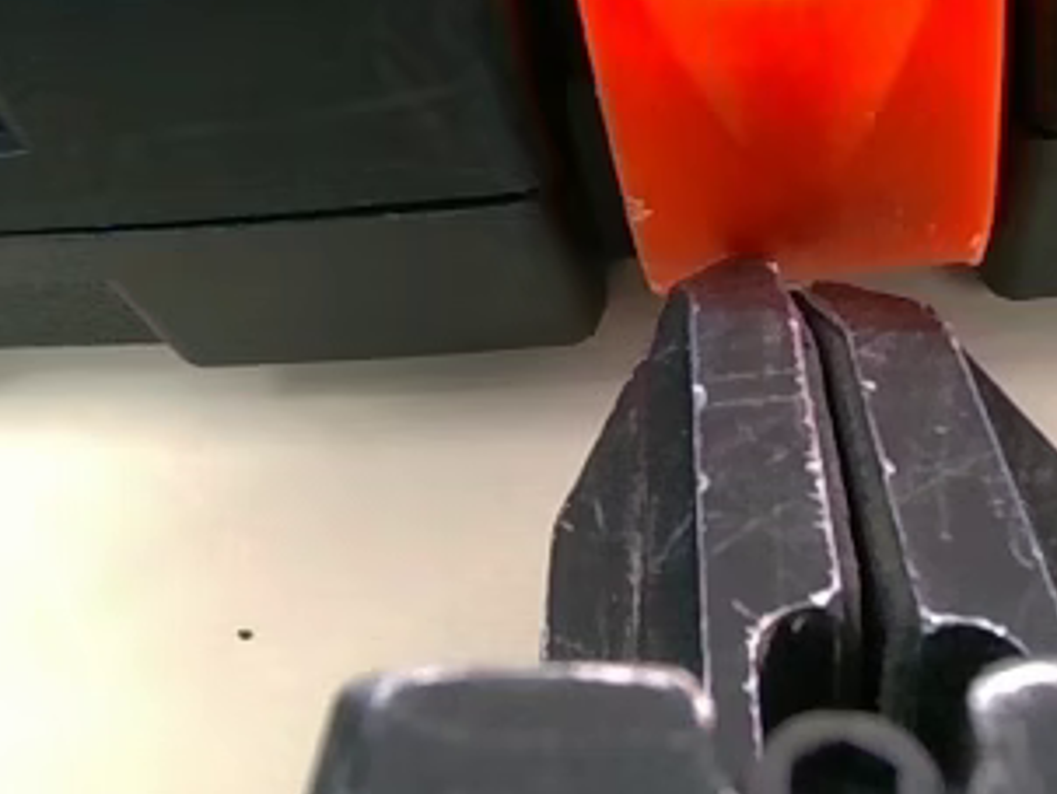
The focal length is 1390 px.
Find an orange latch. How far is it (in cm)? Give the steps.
Position in the image: (792, 75)
Opposite edges: (595, 88), (1004, 38)
Size in the image = sqrt((1004 - 595)**2 + (88 - 38)**2) = 412 px
Real size ~ 2.7 cm
Depth = focal length * real size / size in the image = 1390 * 2.7 / 412 = 9.1 cm
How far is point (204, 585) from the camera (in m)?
0.119
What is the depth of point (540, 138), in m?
0.099
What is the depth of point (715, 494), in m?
0.067
